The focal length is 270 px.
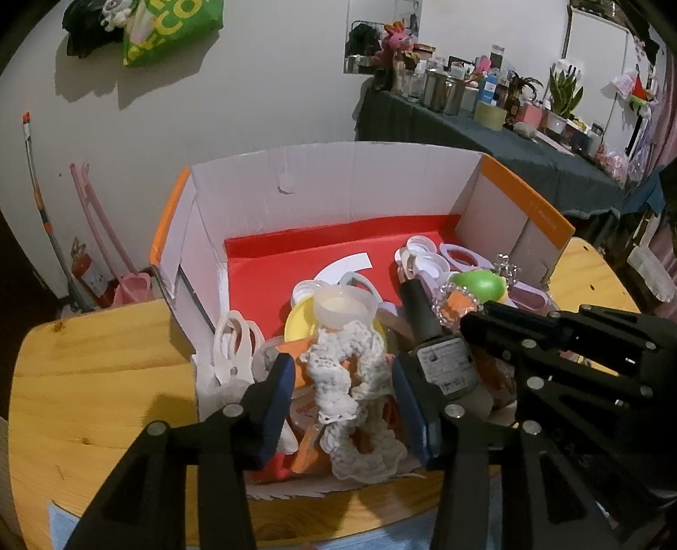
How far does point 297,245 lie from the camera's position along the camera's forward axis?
0.26 meters

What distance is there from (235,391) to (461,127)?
0.70m

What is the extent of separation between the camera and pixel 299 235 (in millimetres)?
254

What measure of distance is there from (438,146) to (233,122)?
35.08 inches

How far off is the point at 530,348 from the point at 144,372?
0.27m

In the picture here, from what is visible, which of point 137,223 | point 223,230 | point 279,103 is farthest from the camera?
point 137,223

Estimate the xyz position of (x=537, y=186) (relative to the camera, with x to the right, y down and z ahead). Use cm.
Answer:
(49.5, -23.0, 51.7)

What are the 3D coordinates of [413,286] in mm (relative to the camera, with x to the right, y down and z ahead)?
(45, 7, 157)

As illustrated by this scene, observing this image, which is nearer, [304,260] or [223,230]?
[223,230]

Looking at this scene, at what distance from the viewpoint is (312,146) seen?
199 mm

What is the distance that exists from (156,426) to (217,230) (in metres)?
0.19

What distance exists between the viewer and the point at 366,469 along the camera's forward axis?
0.333 ft

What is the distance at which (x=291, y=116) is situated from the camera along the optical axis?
88.9cm

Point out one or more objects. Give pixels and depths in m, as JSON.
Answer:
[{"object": "cardboard box", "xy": [342, 183], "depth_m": 0.231}]

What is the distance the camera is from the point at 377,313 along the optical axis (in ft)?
0.55

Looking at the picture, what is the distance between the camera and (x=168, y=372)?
181mm

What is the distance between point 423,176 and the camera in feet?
0.80

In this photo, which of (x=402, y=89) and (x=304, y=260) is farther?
(x=402, y=89)
